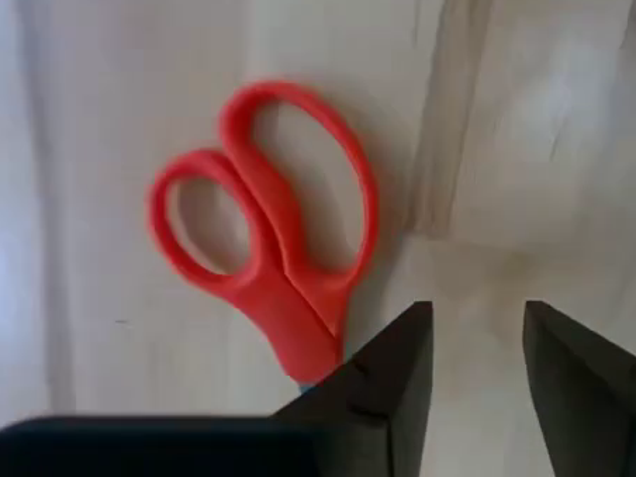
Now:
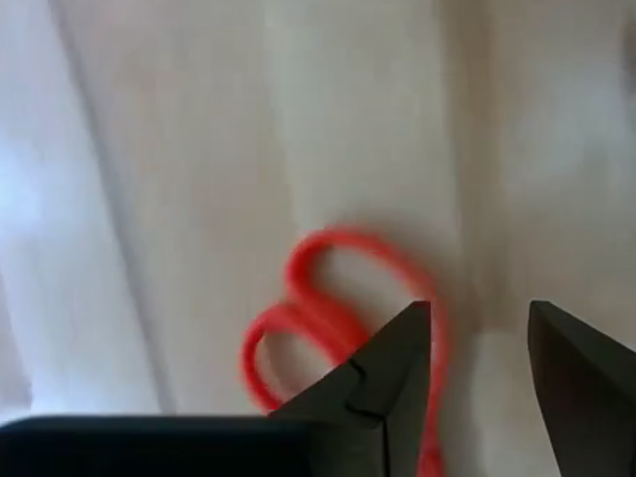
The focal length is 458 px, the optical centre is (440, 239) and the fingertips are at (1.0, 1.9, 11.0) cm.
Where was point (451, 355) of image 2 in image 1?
[376, 246]
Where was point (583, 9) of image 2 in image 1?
out of view
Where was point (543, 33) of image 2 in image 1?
out of view
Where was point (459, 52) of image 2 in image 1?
out of view
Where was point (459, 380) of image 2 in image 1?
[378, 274]
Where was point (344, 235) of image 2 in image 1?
[294, 93]
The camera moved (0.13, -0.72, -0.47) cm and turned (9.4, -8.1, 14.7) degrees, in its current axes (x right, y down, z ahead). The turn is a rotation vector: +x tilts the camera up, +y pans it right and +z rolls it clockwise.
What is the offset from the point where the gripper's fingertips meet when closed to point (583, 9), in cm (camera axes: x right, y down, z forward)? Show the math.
Match in image 1: out of view, so can't triangulate
Estimated depth ≈ 11.2 cm
Right of the camera = (x - centre x) · depth / focal length = (583 - 440) · 11.2 / 458 = 3.5 cm
Down from the camera = (y - centre y) · depth / focal length = (9 - 239) · 11.2 / 458 = -5.6 cm
From the fingertips = (right, down, depth) - fingertips = (3.5, -5.6, 11.2) - (1.0, 1.9, 11.0) = (2.5, -7.5, 0.2) cm
Between the fingers? no
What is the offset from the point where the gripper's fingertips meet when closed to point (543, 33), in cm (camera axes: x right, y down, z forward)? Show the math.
Match in image 1: out of view, so can't triangulate
Estimated depth ≈ 11.3 cm
Right of the camera = (x - centre x) · depth / focal length = (543 - 440) · 11.3 / 458 = 2.5 cm
Down from the camera = (y - centre y) · depth / focal length = (33 - 239) · 11.3 / 458 = -5.1 cm
From the fingertips = (right, down, depth) - fingertips = (2.5, -5.1, 11.3) - (1.0, 1.9, 11.0) = (1.5, -7.0, 0.3) cm
Between the fingers? no
